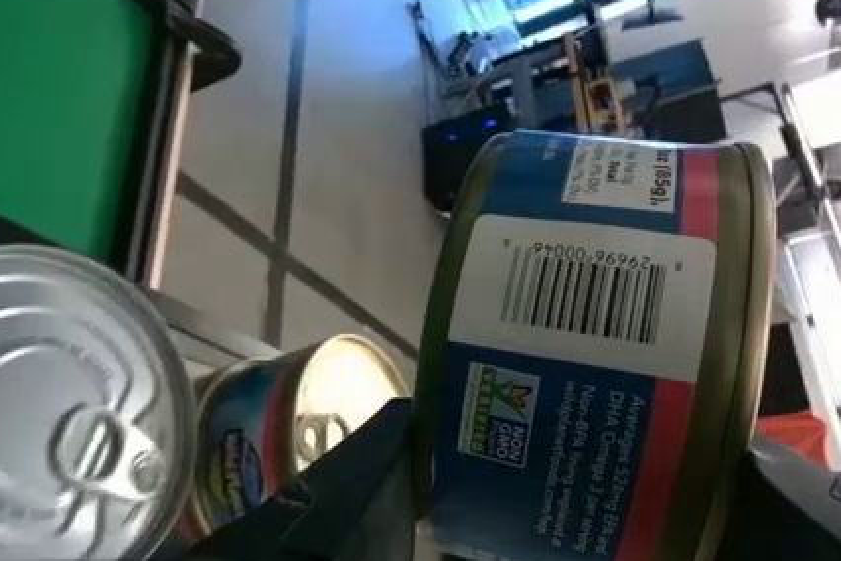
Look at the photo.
[request] Is the pull-tab lid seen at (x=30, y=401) in the direction the gripper goes when it moves right in the camera image?
[reply] No.
[request] Seen through the back of a slide of this image, which side holds the pull-tab lid, right or left?
[reply] Right.
